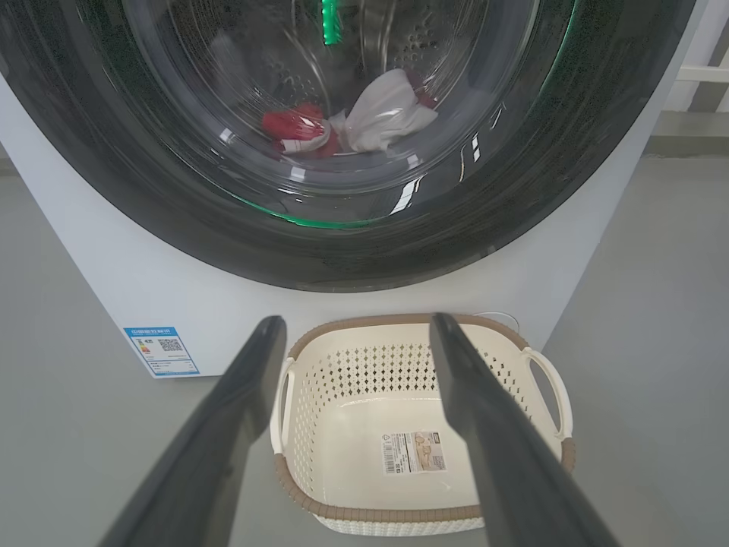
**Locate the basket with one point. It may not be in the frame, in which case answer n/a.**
(x=364, y=357)

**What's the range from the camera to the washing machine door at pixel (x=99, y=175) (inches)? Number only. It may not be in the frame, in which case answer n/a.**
11.8

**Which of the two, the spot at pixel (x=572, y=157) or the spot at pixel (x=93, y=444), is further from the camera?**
spot at pixel (x=93, y=444)

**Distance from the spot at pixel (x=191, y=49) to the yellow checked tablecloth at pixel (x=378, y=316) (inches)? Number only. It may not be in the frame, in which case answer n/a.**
n/a

